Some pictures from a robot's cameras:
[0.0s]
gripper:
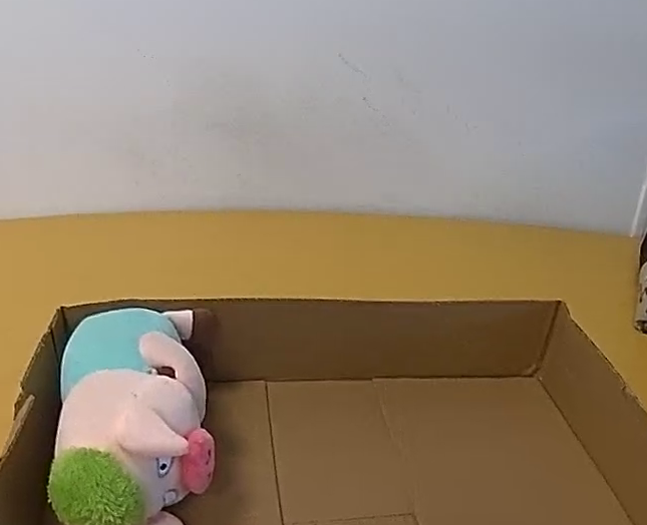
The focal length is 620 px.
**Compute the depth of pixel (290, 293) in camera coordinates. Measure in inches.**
28.5

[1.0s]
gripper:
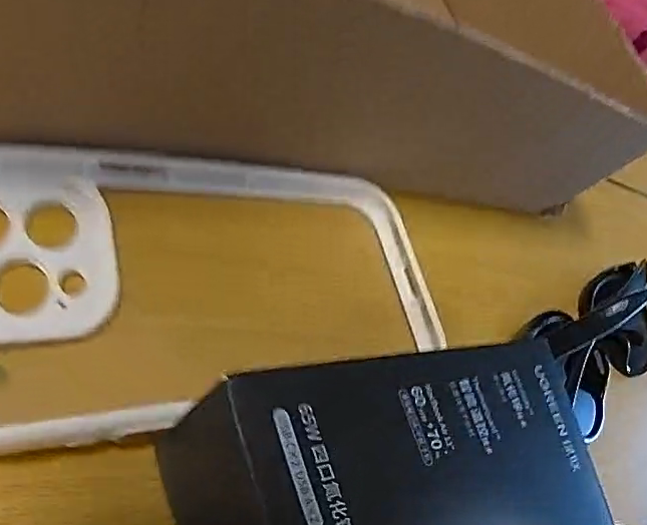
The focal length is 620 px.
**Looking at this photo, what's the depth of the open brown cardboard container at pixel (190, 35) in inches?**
5.1

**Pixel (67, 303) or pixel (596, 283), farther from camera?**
pixel (596, 283)

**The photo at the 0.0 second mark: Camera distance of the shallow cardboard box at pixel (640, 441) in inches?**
15.6

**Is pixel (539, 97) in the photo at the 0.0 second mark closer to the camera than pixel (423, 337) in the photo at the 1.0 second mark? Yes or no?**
no

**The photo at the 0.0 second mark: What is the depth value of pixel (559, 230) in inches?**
42.2

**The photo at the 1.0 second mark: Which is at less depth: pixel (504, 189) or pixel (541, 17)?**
pixel (504, 189)

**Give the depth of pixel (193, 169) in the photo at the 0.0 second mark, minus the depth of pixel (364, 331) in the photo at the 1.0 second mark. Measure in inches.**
30.7

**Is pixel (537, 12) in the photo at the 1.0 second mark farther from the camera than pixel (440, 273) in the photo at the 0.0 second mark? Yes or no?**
no

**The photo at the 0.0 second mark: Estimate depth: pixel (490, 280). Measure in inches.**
31.8

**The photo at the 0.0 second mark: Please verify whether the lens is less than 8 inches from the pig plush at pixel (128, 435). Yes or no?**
no

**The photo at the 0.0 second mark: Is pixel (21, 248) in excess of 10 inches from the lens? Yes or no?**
yes

